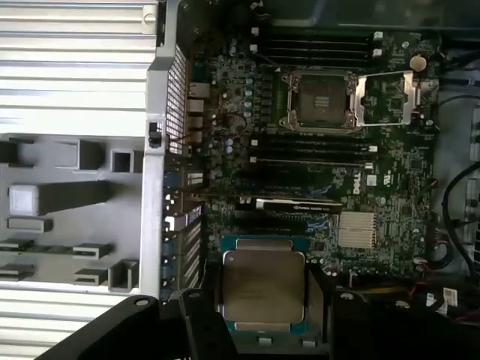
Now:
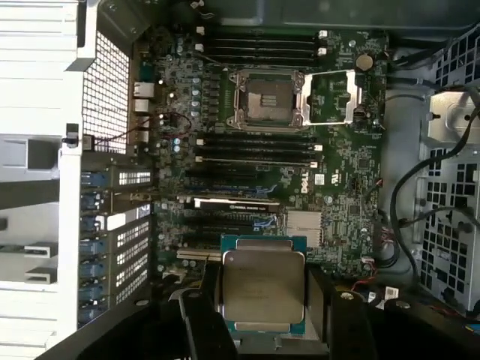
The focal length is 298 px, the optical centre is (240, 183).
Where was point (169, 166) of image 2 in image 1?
[220, 167]
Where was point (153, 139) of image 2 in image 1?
[205, 140]
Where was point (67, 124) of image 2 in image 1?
[150, 124]
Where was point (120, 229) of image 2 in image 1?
[186, 230]
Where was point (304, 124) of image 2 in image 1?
[358, 125]
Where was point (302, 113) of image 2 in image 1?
[356, 114]
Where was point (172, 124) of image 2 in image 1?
[224, 124]
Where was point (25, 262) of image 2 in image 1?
[73, 263]
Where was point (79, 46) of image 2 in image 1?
[157, 45]
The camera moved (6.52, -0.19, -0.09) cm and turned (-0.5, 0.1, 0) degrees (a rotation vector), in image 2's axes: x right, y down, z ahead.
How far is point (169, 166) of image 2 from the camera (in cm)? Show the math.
Match in image 1: (220, 167)
Lens distortion: small
With the camera's turn undone = (220, 167) rotated by (0.5, -0.1, 0) degrees = (219, 164)
Parallax in x = 219 - 169 = 50 px
Pixels from centre = 219 - 240 = -21 px
Depth = (focal length · move right - pixels from centre · move ahead) / parallax = (298 · 6.52 - (-21) · (-0.09)) / 50 = (1942.96 - 1.89) / 50 = 1941.07 / 50 = 38.8 cm
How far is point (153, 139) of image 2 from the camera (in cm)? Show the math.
Match in image 1: (205, 140)
Lens distortion: small
With the camera's turn undone = (205, 140) rotated by (0.5, -0.1, 0) degrees = (204, 137)
Parallax in x = 204 - 153 = 51 px
Pixels from centre = 204 - 240 = -36 px
Depth = (focal length · move right - pixels from centre · move ahead) / parallax = (298 · 6.52 - (-36) · (-0.09)) / 51 = (1942.96 - 3.24) / 51 = 1939.72 / 51 = 38.0 cm
